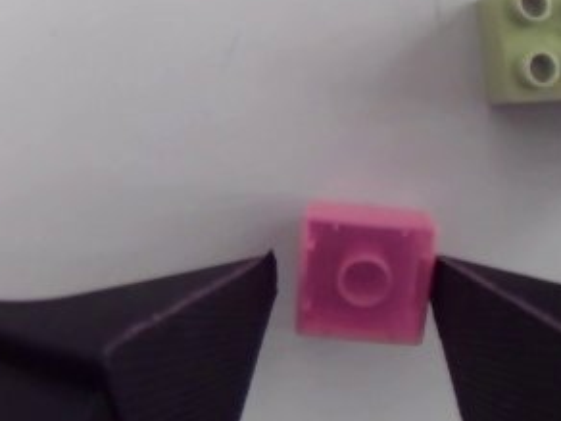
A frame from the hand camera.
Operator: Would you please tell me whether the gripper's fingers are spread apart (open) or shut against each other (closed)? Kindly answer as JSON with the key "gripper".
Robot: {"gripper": "open"}
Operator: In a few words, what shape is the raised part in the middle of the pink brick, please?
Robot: A round, hollow ring
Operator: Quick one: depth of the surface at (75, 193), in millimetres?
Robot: 138
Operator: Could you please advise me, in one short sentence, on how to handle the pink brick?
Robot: Grip it gently but firmly by two opposite sides.
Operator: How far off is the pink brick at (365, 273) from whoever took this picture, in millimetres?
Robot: 101
